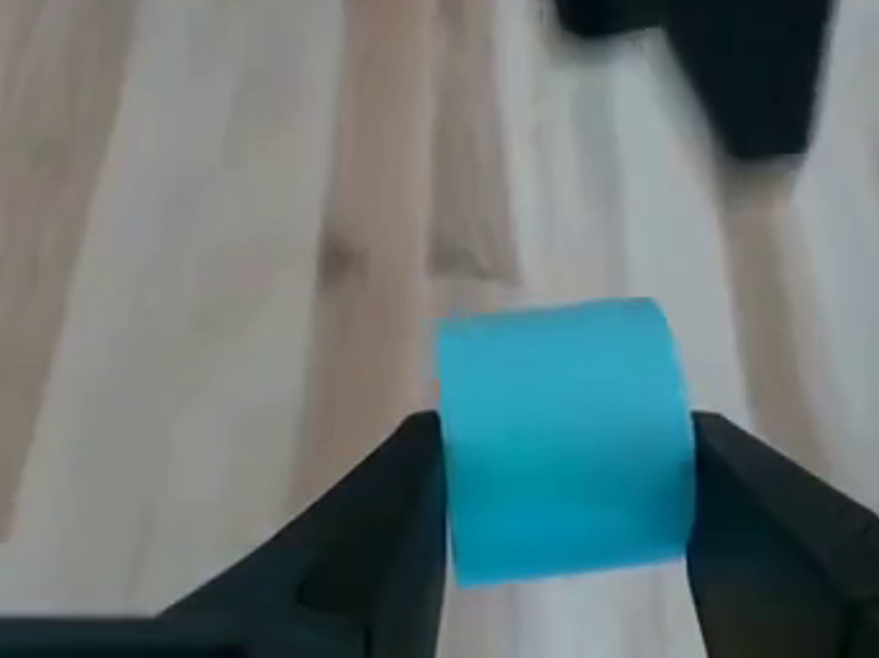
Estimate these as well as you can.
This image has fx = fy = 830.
**Question:** How much do I need to move up or down, in my own frame, to center the gripper on the light teal block at x=565, y=441? Tell me briefly.
**Answer:** You need 0.6 cm up.

